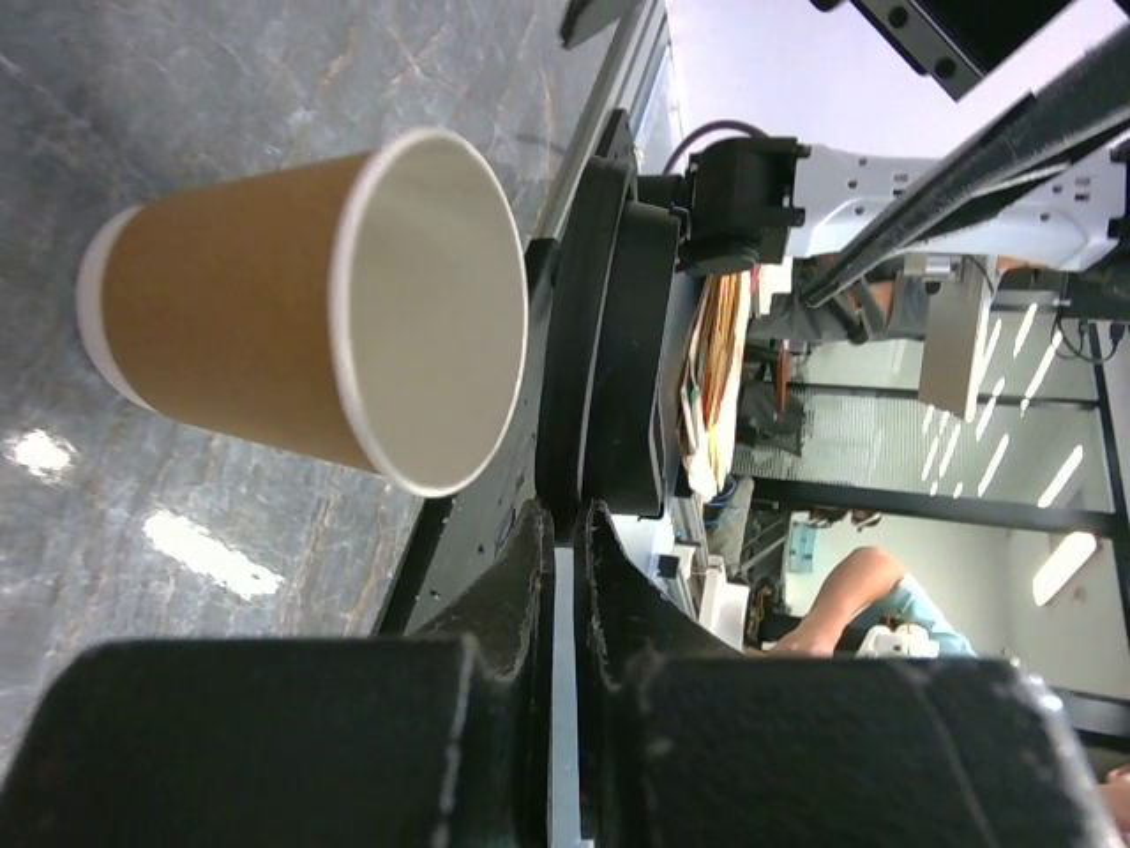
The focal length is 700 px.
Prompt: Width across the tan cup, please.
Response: Approximately 69 mm.

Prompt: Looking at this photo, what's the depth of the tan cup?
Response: The camera is 132 mm from the tan cup.

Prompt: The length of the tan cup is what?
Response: Best guess, 112 mm.

